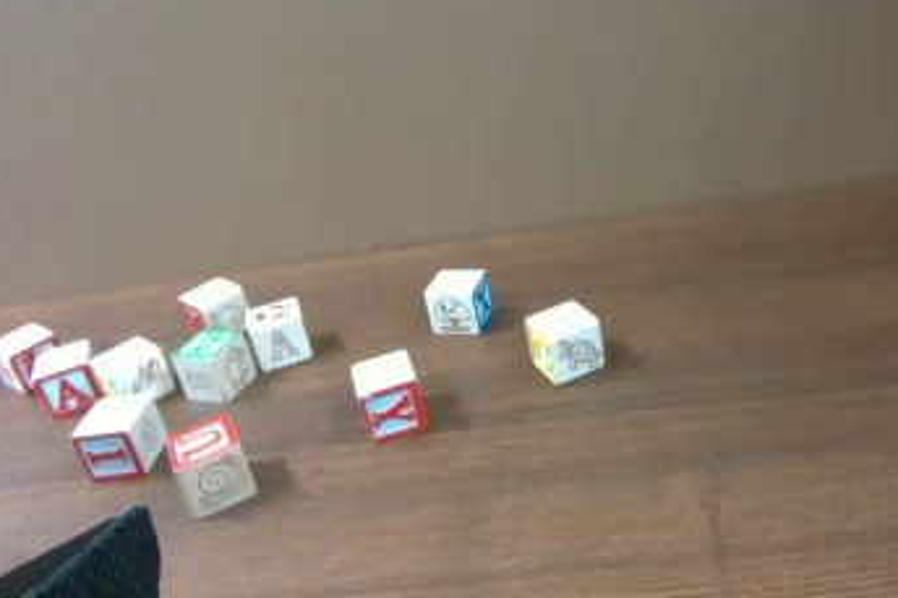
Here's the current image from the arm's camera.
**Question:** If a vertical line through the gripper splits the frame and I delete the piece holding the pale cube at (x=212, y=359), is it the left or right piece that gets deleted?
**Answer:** left

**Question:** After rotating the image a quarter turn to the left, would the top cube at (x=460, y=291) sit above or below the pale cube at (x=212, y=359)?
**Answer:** above

